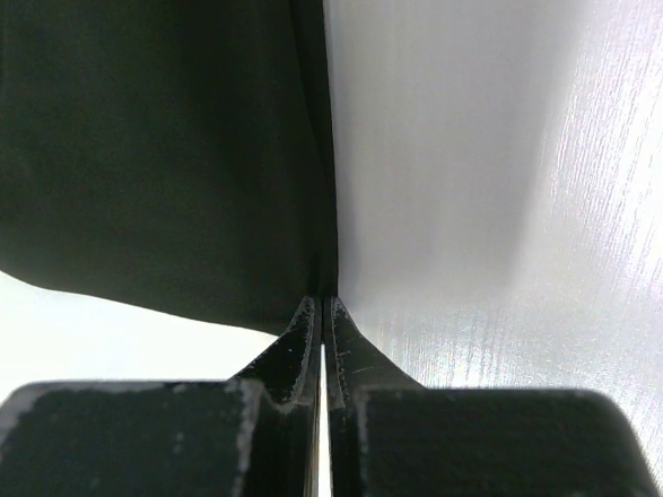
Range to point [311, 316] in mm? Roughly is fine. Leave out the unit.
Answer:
120
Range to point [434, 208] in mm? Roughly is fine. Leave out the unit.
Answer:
120
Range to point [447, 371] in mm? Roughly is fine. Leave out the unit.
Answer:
142
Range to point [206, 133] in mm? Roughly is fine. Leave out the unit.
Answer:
135
